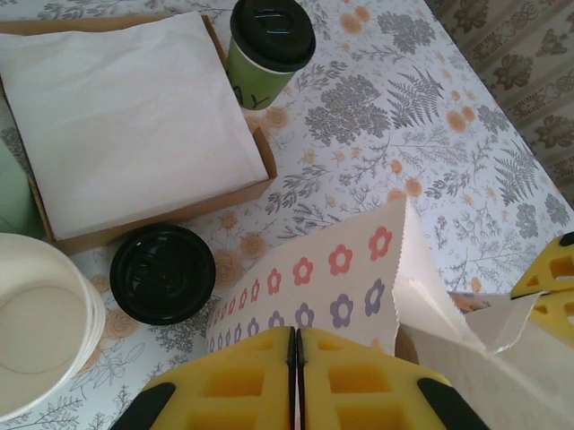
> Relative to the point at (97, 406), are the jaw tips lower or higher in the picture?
Higher.
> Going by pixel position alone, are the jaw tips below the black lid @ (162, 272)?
Yes.
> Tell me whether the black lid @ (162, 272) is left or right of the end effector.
Left.
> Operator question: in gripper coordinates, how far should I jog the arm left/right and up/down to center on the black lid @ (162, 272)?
Left 120 mm, down 116 mm.
